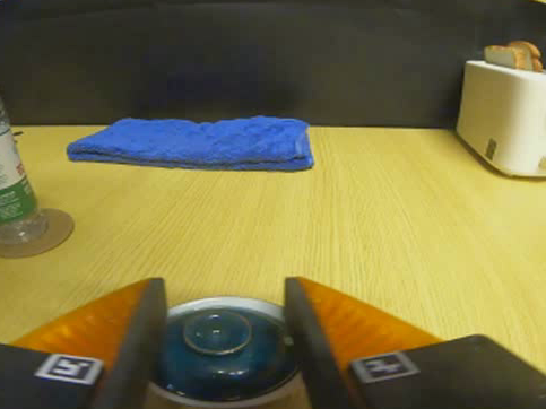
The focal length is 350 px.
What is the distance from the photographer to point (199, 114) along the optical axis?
53.2 centimetres

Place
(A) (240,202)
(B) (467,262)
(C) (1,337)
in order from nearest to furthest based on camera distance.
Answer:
(C) (1,337) → (B) (467,262) → (A) (240,202)

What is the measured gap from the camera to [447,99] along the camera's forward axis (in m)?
0.482

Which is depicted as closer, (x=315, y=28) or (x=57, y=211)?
(x=57, y=211)

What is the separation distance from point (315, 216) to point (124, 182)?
222 mm

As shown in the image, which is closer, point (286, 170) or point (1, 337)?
point (1, 337)

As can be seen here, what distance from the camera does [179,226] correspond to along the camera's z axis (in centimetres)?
30.0

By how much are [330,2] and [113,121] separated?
430 mm

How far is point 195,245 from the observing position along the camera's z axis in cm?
27.8

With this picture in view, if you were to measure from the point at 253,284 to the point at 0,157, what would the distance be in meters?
0.221

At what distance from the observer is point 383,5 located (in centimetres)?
37.2

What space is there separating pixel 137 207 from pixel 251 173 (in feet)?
0.462

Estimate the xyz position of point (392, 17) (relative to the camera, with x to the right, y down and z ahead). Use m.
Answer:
(0.181, -0.286, 0.385)

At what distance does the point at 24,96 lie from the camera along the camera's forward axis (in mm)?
494

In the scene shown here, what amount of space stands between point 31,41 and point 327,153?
20.94 inches

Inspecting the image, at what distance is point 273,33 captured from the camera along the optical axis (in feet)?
1.375

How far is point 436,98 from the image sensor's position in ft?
1.585

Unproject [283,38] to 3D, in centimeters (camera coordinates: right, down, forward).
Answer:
(2.2, -25.8, 42.5)

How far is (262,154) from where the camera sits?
0.407 m

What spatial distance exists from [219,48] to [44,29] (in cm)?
30.5

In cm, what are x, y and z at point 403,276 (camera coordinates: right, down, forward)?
(10.2, 6.4, 24.4)

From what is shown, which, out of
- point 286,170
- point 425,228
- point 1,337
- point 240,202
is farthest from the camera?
point 286,170

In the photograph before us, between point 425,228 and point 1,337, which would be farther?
point 425,228
